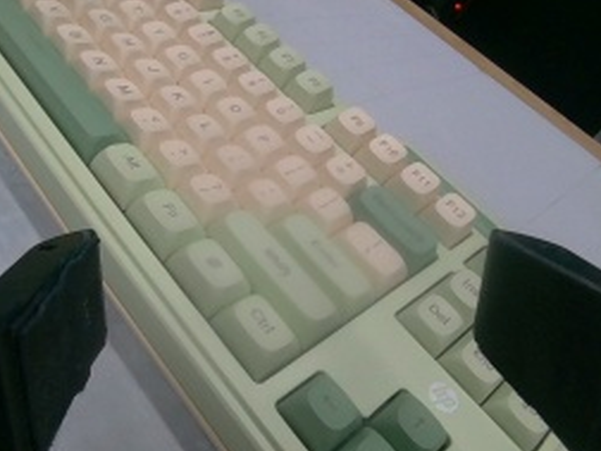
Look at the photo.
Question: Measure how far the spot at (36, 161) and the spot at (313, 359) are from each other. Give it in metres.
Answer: From the spot at (36, 161) to the spot at (313, 359) it is 0.115 metres.

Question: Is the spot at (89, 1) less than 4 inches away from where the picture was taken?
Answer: No.

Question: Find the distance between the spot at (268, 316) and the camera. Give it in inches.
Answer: Relative to the camera, the spot at (268, 316) sits at a depth of 5.9 inches.

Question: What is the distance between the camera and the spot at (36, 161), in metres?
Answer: In this image, the depth of the spot at (36, 161) is roughly 0.173 metres.

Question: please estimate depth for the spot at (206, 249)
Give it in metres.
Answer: Seen from the camera, the spot at (206, 249) lies at a depth of 0.158 metres.

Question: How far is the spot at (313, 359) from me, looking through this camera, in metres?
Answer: The spot at (313, 359) is at a depth of 0.154 metres.

